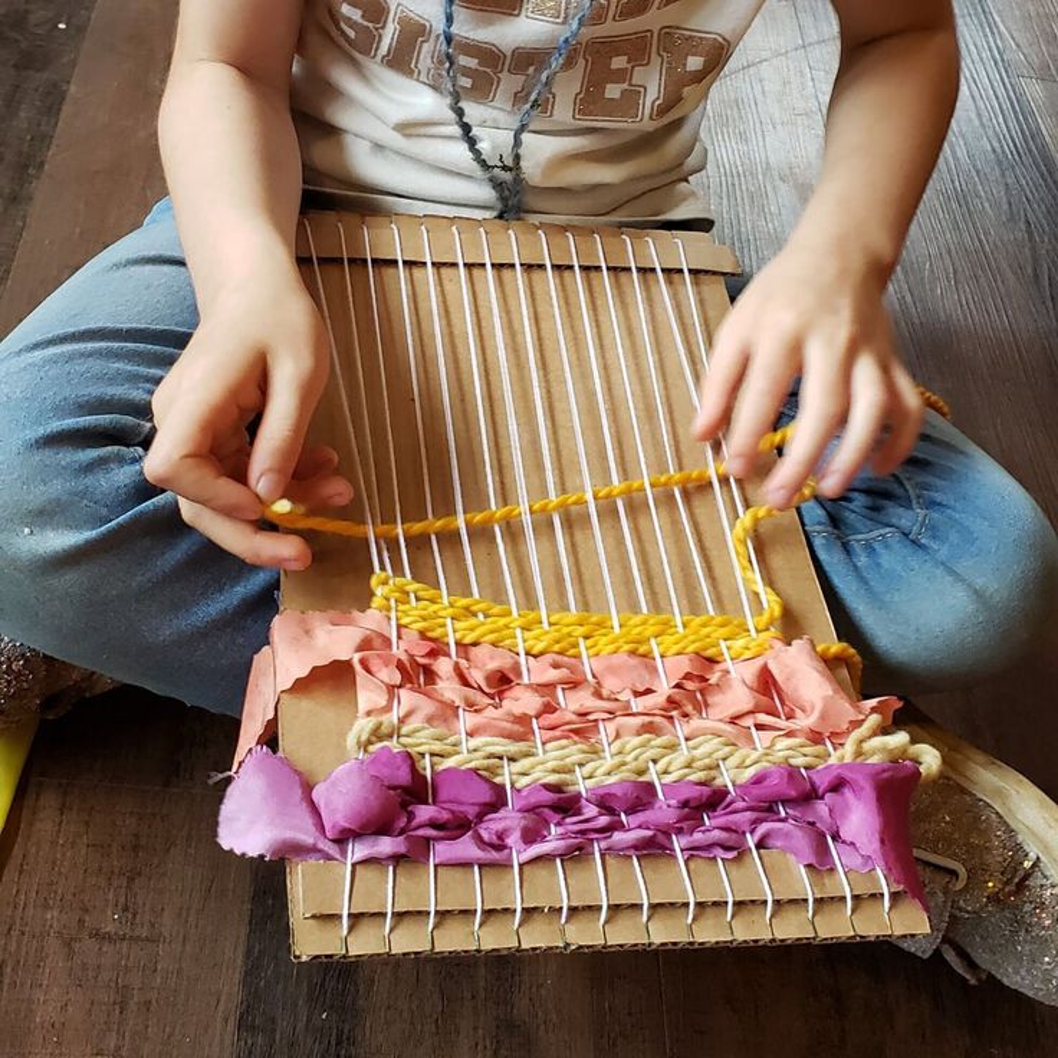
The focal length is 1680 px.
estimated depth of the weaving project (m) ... 0.664
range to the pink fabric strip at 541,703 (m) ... 0.636
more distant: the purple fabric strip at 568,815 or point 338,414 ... point 338,414
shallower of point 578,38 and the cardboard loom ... cardboard loom
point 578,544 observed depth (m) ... 0.693
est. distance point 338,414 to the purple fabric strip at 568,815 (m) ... 0.204
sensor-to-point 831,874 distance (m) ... 0.613
